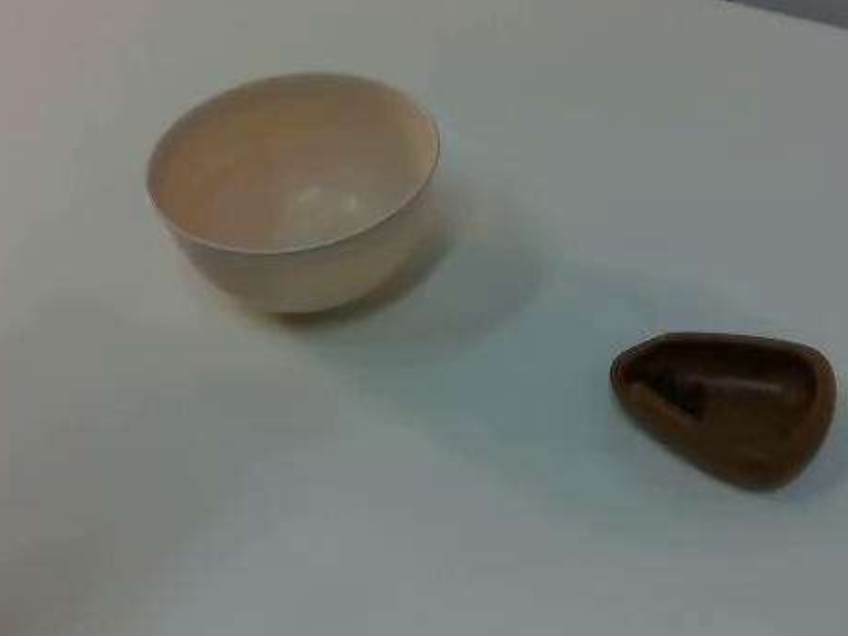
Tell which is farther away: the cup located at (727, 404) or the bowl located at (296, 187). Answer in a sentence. Out of the cup located at (727, 404) and the bowl located at (296, 187), the one further from the camera is the bowl.
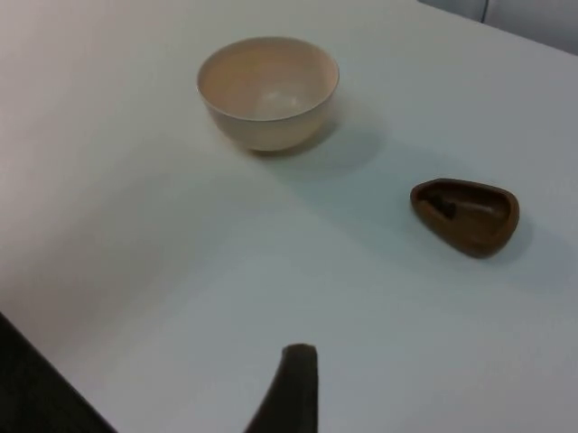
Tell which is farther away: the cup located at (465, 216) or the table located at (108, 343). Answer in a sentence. Out of the cup located at (465, 216) and the table located at (108, 343), the one further from the camera is the cup.
